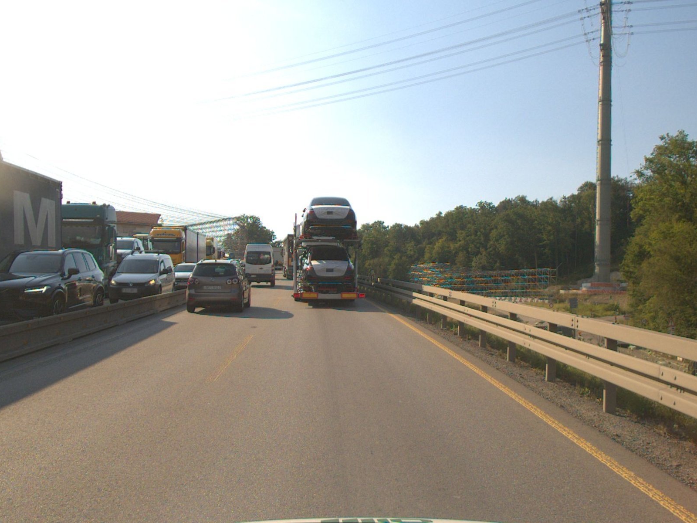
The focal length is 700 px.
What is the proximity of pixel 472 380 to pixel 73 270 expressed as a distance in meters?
10.6

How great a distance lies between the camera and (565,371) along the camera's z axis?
1066cm

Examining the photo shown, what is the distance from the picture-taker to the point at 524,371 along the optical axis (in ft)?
33.7

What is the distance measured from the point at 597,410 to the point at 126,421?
4873mm

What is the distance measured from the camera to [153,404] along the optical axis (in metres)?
7.38

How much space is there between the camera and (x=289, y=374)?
9.47 metres

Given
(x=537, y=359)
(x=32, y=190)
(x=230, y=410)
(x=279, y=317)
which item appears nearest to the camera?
(x=230, y=410)

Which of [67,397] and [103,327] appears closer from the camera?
[67,397]

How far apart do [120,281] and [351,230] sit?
8.41 meters

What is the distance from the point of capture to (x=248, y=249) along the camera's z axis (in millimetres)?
44068

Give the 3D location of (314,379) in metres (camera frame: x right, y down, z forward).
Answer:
(-0.44, 1.45, 9.03)

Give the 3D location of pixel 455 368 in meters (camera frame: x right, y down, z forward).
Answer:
(1.55, 1.47, 10.20)

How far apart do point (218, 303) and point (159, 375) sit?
11.3m

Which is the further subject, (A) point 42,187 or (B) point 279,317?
(A) point 42,187

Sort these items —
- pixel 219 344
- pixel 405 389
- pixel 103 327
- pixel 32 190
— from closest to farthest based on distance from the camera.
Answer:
pixel 405 389
pixel 219 344
pixel 103 327
pixel 32 190

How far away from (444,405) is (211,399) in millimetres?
2529

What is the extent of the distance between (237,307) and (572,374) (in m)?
12.4

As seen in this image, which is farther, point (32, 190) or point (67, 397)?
point (32, 190)

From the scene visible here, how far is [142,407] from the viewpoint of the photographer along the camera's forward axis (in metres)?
7.27

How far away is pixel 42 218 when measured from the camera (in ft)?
72.3

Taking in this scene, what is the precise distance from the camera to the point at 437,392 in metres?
8.20

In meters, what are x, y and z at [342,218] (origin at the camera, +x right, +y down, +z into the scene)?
(-0.22, -1.40, 24.10)

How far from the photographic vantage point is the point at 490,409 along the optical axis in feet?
24.2
